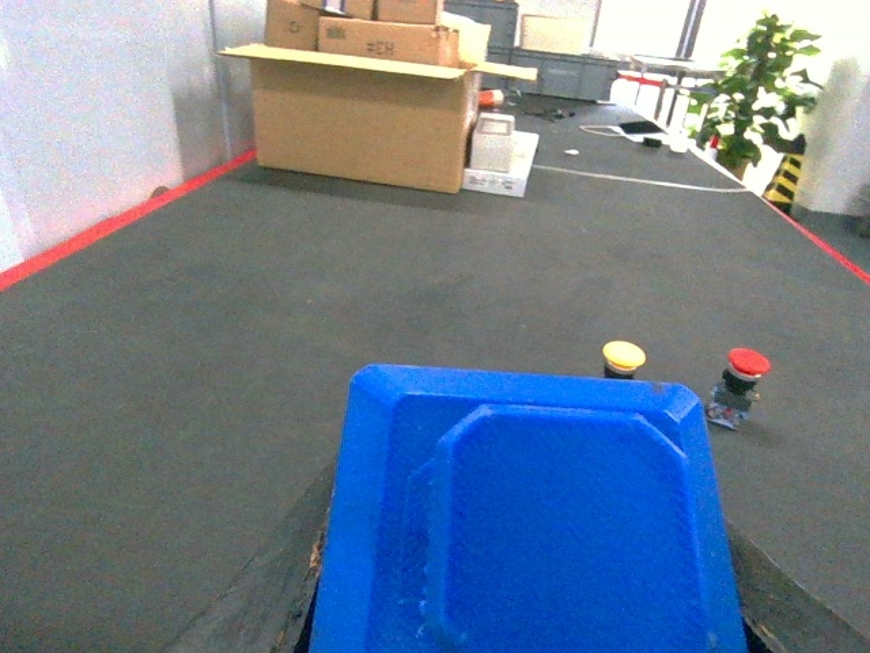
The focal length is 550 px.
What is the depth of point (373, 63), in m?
1.04
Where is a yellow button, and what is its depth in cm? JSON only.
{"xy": [624, 357], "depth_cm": 52.9}
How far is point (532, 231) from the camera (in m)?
1.05
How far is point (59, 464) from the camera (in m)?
0.45
